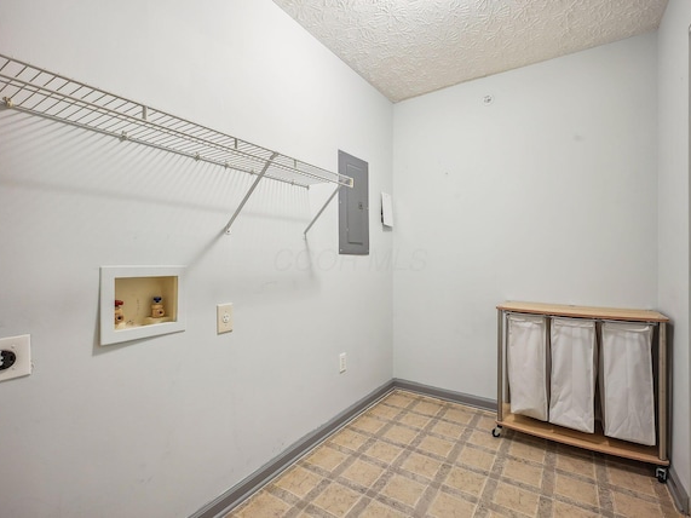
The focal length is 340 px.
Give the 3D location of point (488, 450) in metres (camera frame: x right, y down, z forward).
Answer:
(0.82, 1.10, 1.92)

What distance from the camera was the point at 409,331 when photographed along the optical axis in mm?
2796

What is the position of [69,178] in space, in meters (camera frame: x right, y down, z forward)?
(-0.83, -0.24, 1.02)

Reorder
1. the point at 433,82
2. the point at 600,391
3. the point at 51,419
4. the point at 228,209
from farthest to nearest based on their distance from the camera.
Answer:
the point at 433,82
the point at 600,391
the point at 228,209
the point at 51,419

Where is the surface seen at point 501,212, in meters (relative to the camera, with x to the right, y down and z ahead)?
(1.12, -0.33, 2.38)

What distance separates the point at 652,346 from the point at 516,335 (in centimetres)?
66

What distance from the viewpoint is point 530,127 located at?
2277mm

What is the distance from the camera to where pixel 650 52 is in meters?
1.93

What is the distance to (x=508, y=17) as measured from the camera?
182 centimetres

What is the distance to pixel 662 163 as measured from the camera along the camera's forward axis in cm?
181

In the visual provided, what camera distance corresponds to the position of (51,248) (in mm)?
989

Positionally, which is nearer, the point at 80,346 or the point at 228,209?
the point at 80,346

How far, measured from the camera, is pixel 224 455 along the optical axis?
1.48m

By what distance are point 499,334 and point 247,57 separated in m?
2.09

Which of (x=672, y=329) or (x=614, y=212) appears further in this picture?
(x=614, y=212)

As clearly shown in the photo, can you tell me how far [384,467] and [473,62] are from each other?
2567 mm

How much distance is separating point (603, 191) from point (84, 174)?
2.61 m

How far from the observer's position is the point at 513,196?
7.66 feet

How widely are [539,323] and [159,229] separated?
2.04 metres

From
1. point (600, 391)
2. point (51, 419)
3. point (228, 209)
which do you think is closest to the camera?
point (51, 419)

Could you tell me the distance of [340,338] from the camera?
7.35ft

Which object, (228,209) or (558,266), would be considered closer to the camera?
(228,209)

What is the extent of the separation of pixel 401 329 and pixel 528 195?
141cm
